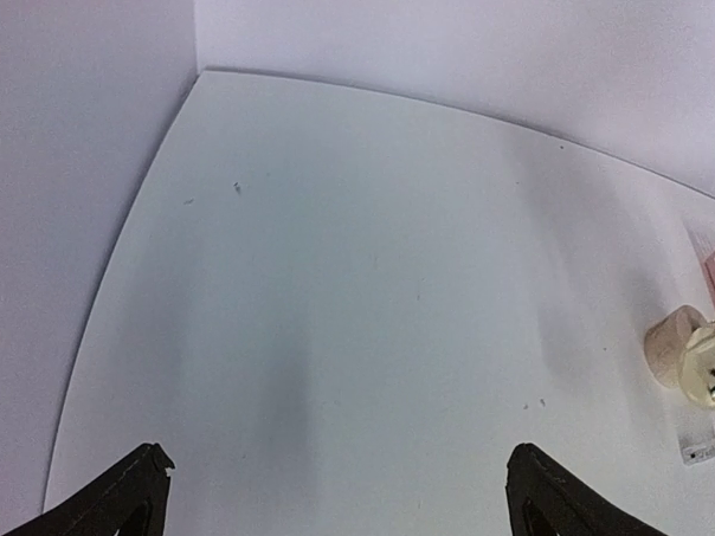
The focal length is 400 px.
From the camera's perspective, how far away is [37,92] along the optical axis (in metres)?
0.157

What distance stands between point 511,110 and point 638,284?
28.5cm

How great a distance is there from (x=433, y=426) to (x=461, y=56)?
16.40 inches

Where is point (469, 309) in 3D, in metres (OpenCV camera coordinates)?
(0.093, 0.034, 0.325)

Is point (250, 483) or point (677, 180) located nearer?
point (250, 483)

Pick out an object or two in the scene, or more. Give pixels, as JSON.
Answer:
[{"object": "gold ball", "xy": [710, 369]}]

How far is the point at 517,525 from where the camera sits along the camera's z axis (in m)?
0.084

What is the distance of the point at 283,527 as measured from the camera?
21.2cm

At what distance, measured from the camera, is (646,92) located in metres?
0.447

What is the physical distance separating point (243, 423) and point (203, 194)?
20.0 centimetres

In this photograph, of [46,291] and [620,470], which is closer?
[46,291]

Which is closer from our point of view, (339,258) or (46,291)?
(46,291)

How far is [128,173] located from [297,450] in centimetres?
26.8

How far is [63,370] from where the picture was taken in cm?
22.3

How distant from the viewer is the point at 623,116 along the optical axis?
490 millimetres

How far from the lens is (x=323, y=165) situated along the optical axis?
38.1 centimetres

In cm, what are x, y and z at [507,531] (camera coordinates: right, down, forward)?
(10.8, 18.6, 23.1)

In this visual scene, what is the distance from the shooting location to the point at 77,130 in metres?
0.211
